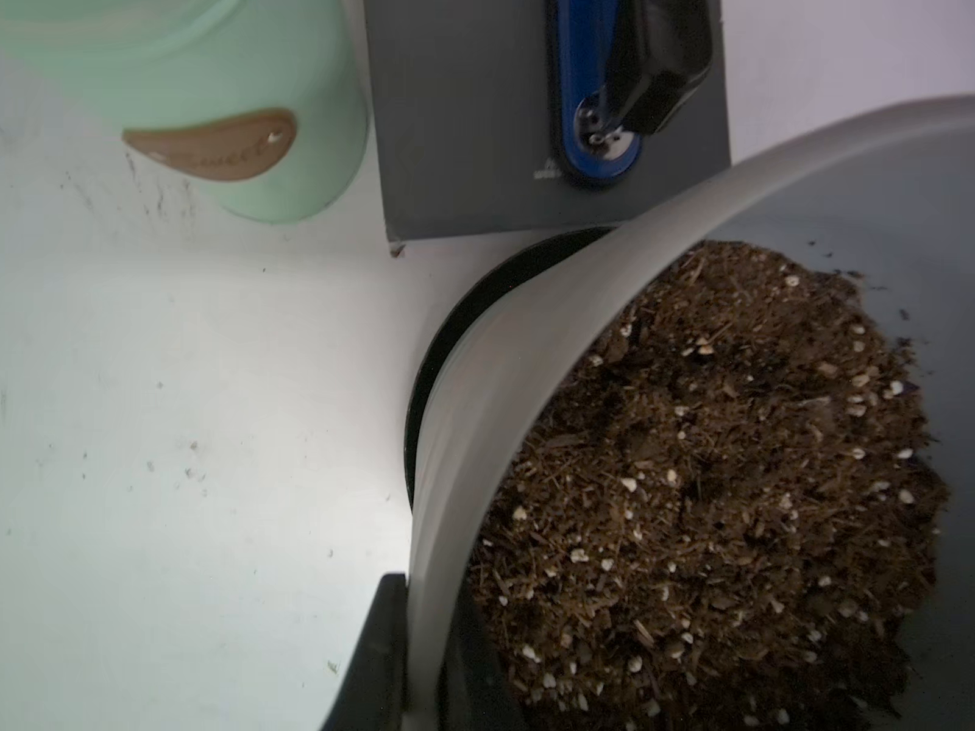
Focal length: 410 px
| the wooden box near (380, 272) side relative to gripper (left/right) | no wooden box in view |
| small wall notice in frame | no |
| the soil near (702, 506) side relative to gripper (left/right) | right |
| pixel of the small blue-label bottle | can't see any small blue-label bottle |
